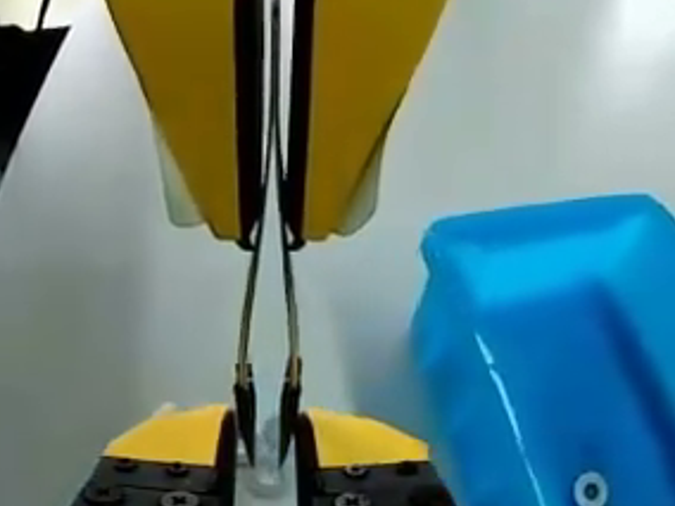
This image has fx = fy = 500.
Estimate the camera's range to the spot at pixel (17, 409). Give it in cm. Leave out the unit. 15.2
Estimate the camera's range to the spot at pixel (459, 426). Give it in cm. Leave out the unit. 15.9
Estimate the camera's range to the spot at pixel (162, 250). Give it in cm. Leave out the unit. 21.3
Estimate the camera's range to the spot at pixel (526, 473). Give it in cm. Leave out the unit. 12.0
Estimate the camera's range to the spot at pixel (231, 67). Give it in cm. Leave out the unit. 6.0
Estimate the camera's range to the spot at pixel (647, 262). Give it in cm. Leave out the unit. 19.4
